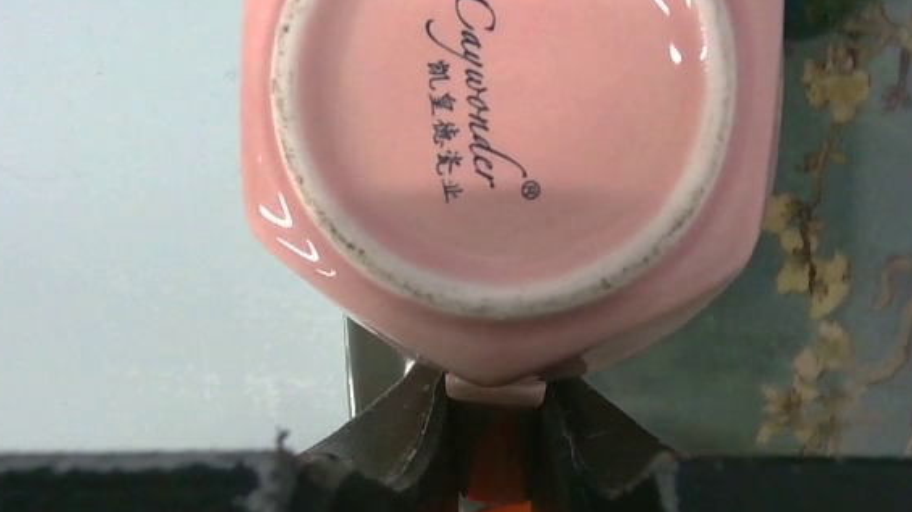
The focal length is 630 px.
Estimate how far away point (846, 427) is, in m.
0.175
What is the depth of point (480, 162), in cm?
6.9
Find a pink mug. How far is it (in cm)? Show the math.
Position in the image: (514, 81)
Endpoints: (242, 135), (777, 135)
Size in the image = 777 − 242 = 535 px
Real size ≈ 6.1 cm
Distance from the camera = focal length × real size ÷ size in the image = 630 × 6.1 ÷ 535 = 7.2 cm
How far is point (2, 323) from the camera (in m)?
0.212
